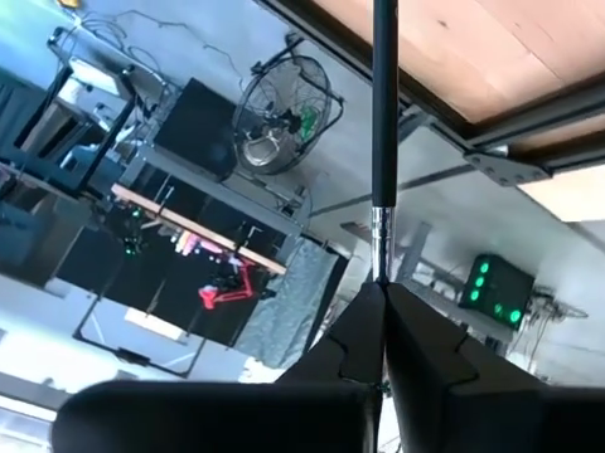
What's the z-distance of the spot at pixel x=410, y=167 from the camera?
a) 4.3 ft b) 8.0 ft c) 14.8 ft

b) 8.0 ft

What depth would a depth sensor at the camera report for the spot at pixel x=164, y=88?
a) 1.7 ft b) 9.6 ft c) 5.3 ft d) 3.0 ft

b) 9.6 ft

Along the viewing direction, how far away is the spot at pixel x=15, y=350?
a) 13.3 ft b) 5.3 ft c) 3.3 ft d) 8.4 ft

a) 13.3 ft

If I'm looking through this camera, how far away is the spot at pixel x=145, y=339?
a) 13.2 ft b) 8.7 ft c) 5.7 ft d) 20.3 ft

a) 13.2 ft

Not the pixel distance, the real one: how far is the spot at pixel x=145, y=339 from the spot at pixel x=411, y=407?
a) 27.8 ft b) 14.3 ft

b) 14.3 ft

